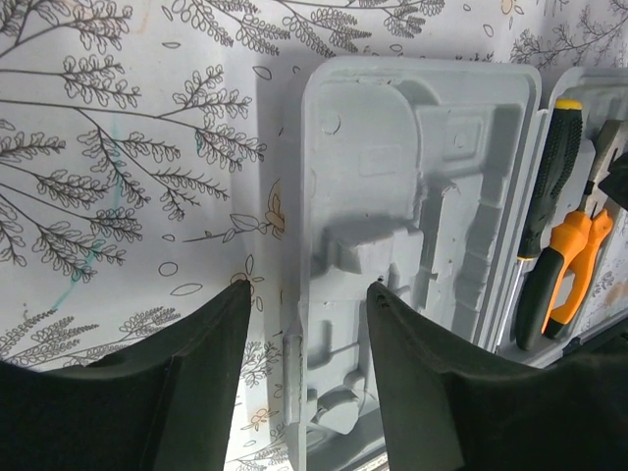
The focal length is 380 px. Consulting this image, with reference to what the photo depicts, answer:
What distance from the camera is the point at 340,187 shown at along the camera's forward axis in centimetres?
15.2

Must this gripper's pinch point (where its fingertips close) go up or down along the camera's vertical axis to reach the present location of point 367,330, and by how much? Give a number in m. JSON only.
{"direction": "down", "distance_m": 0.025}

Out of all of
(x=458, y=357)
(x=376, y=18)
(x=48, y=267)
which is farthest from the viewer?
(x=376, y=18)

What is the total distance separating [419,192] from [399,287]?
45mm

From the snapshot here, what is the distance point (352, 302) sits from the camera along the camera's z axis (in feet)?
0.561

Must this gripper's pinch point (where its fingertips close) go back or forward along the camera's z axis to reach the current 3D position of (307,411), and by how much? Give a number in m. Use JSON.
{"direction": "forward", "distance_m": 0.032}

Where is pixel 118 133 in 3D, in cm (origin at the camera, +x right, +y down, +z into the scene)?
(-5.8, -3.1, 11.1)

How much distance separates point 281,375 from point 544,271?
18.2cm

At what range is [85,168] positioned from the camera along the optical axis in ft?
0.361

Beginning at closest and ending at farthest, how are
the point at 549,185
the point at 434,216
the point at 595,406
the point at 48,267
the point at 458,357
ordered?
1. the point at 595,406
2. the point at 458,357
3. the point at 48,267
4. the point at 434,216
5. the point at 549,185

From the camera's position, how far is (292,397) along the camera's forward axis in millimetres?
170

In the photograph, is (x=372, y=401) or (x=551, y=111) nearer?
(x=551, y=111)

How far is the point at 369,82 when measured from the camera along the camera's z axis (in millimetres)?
138

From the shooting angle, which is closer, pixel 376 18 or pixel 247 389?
pixel 376 18

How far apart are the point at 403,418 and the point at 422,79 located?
4.36 inches

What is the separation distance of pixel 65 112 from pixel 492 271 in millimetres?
195

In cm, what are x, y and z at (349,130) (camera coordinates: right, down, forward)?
(1.3, -4.1, 14.4)

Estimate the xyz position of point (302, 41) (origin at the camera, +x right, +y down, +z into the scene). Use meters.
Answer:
(-0.005, -0.067, 0.129)

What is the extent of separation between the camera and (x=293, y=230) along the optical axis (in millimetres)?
155

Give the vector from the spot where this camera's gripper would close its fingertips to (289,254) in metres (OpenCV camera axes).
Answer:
(-0.007, -0.013, 0.009)

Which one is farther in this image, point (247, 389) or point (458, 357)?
point (247, 389)

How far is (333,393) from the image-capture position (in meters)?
0.190

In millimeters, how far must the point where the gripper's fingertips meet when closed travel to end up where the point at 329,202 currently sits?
35

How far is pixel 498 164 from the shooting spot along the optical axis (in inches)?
7.04

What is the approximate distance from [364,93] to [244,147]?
0.159 feet

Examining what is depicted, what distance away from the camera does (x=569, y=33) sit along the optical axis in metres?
0.198

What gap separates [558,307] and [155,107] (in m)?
0.294
